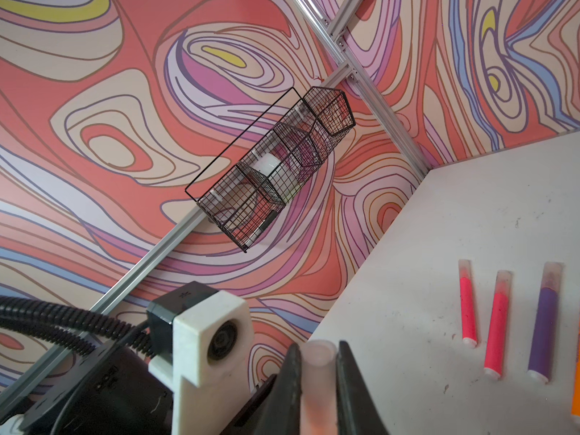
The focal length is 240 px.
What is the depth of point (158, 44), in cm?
54.5
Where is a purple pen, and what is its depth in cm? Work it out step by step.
Position in the image: (547, 305)
Opposite edges: (538, 380), (551, 262)
Apparent span = √((551 - 538)² + (380 - 262)²) = 119 px
Real span ≈ 13.5 cm
Distance = focal length · real span / apparent span = 240 · 13.5 / 119 = 27.2 cm
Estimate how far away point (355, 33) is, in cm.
63.9
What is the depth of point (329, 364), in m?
0.078
